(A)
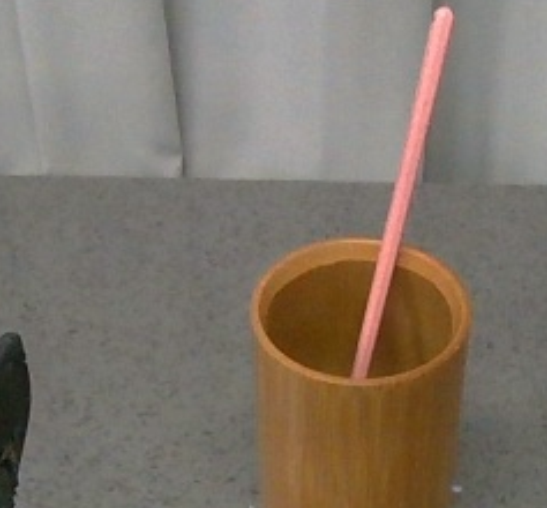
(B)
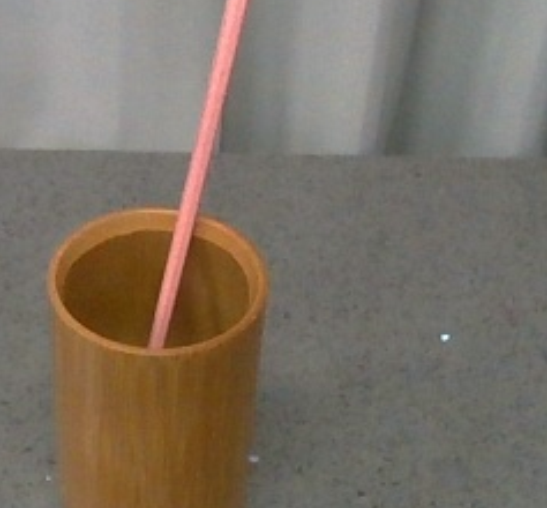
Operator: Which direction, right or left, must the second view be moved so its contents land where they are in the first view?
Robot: Right
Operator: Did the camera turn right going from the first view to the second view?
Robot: Yes
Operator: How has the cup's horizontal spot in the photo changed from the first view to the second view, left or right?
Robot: Left
